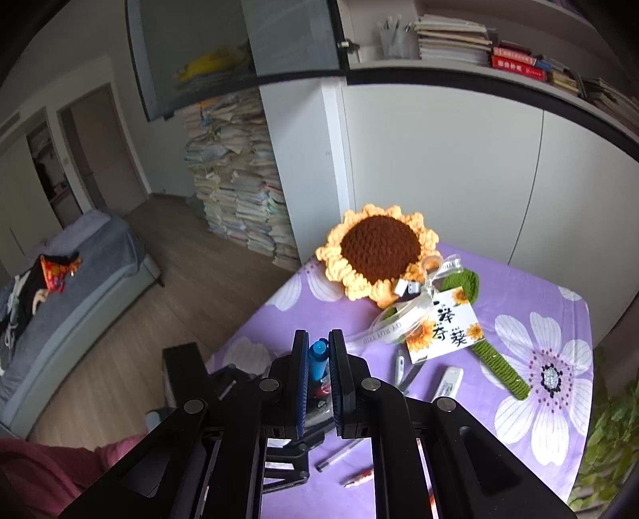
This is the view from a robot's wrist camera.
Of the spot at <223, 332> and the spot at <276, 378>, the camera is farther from the spot at <223, 332>.
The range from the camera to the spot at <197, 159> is 1.22 m.
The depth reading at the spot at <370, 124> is 0.57 m.
